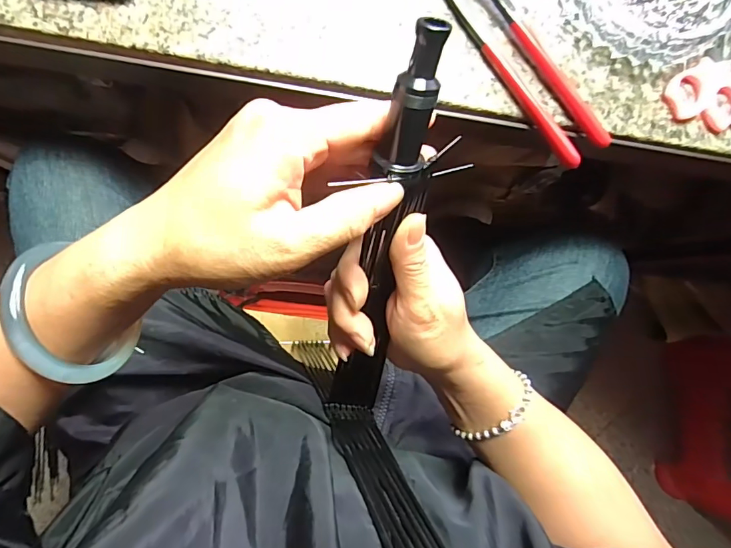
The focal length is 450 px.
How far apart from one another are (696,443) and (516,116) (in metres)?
1.109

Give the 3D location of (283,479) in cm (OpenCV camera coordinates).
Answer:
(-4.2, 10.0, 22.5)

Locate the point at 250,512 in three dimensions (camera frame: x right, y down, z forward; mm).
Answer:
(-53, 106, 205)

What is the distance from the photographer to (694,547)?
1.234 meters

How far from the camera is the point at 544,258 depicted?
50.8cm

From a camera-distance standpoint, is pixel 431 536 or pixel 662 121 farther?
pixel 662 121

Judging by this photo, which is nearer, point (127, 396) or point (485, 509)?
point (485, 509)

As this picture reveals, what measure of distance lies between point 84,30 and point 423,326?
28.9cm

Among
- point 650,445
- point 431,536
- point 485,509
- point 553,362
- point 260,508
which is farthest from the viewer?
point 650,445

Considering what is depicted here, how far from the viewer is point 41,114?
2.404ft

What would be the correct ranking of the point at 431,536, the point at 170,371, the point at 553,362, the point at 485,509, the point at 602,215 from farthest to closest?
the point at 602,215, the point at 553,362, the point at 170,371, the point at 485,509, the point at 431,536

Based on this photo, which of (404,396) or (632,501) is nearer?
(632,501)

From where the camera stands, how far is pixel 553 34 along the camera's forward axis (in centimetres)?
33.6

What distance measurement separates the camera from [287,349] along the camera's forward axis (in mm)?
510

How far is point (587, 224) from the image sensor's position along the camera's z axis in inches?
40.40

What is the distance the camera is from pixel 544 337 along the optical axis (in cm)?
47.2

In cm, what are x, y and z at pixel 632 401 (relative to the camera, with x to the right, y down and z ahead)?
(66.8, 31.7, 123.6)

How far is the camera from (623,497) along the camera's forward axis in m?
0.324

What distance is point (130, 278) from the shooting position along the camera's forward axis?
17.2cm

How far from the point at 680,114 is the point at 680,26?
0.062 meters

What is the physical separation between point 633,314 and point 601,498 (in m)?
1.020

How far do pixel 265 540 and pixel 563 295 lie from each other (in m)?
0.382

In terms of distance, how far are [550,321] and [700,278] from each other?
0.921m
